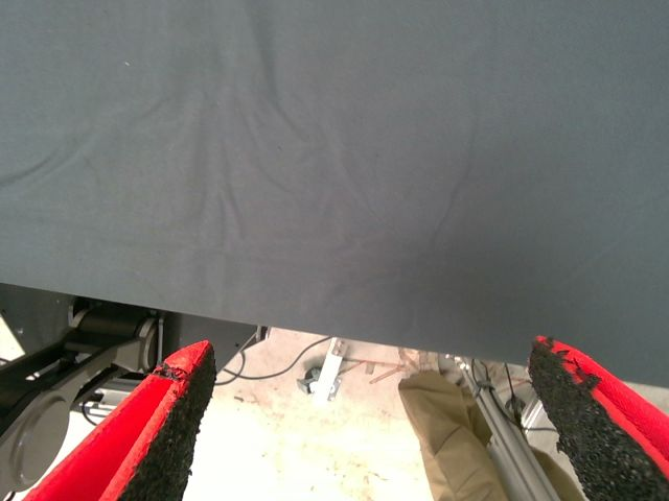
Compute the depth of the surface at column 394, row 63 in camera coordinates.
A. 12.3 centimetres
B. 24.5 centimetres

B.

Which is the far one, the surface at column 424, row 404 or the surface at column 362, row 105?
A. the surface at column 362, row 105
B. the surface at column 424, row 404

B.

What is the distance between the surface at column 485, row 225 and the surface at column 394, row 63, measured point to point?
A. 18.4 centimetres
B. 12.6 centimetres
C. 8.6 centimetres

B.

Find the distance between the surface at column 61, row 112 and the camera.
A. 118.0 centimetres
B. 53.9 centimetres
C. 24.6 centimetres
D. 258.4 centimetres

C.

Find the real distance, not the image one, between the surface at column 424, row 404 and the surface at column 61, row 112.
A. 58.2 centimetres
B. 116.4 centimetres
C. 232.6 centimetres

B.

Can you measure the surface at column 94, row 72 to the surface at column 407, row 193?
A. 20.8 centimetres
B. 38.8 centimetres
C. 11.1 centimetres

A.

